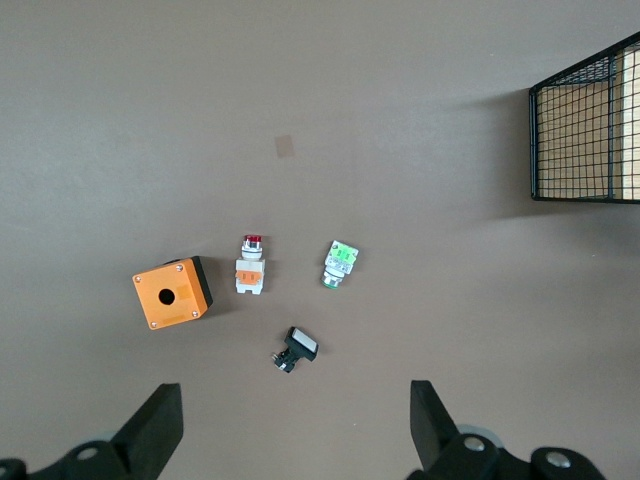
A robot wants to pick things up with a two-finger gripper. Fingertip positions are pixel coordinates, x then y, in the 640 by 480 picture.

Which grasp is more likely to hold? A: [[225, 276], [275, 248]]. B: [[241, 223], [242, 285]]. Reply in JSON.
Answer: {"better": "A", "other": "finger_hits_object"}

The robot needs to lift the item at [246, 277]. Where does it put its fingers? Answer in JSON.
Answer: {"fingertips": [[232, 262], [272, 265]]}

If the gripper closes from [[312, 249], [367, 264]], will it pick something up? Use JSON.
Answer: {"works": true}

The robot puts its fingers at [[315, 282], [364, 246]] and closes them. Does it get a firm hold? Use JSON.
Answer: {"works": true}

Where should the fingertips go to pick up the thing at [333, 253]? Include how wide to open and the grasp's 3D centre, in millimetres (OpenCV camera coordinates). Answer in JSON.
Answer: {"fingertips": [[318, 256], [355, 271]], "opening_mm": 57, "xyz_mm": [20, 28, 558]}

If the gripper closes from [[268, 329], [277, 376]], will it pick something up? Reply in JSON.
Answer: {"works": false, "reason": "slips"}

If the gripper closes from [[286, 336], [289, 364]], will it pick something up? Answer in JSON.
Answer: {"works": false, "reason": "too_narrow"}

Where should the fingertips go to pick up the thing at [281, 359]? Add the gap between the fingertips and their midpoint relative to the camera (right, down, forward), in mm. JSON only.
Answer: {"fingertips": [[277, 326], [323, 361]], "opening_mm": 85, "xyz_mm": [-33, 147, 572]}

